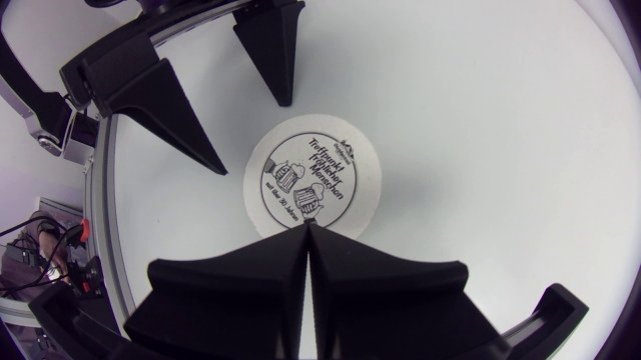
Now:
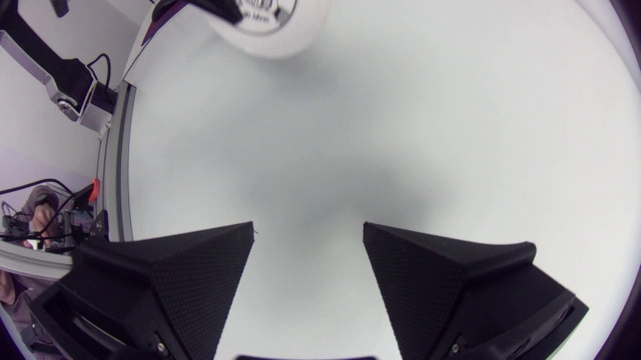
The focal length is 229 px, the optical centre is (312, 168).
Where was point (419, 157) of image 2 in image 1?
[417, 243]
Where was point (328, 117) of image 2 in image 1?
[317, 190]
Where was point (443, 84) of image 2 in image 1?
[453, 148]
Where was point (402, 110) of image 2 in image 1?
[403, 185]
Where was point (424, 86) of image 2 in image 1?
[431, 151]
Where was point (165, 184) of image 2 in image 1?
[152, 236]
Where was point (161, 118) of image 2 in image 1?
[142, 159]
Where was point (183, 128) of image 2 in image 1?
[164, 177]
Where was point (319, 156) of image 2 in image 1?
hidden
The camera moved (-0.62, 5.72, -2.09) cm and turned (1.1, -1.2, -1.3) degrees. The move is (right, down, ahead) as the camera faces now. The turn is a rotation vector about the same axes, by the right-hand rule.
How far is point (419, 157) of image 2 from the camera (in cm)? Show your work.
Same point in image 1: (417, 243)
Lens distortion: too large to triangulate
Depth by eye ≈ 14.3 cm
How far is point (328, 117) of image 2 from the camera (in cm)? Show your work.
Same point in image 1: (317, 190)
Lens distortion: small
Corrected for the turn = (317, 190) rotated by (-1.1, 1.2, 1.3) degrees = (321, 195)
Shift in y = 195 − 117 = 78 px
Pixels from centre = 195 − 168 = 27 px
Depth = (focal length × move down − pixels from centre × move ahead) ÷ shift = (229 × 5.72 − 27 × (-2.09)) ÷ 78 = (1309.88 − (-56.43)) ÷ 78 = 1366.31 ÷ 78 = 17.5 cm
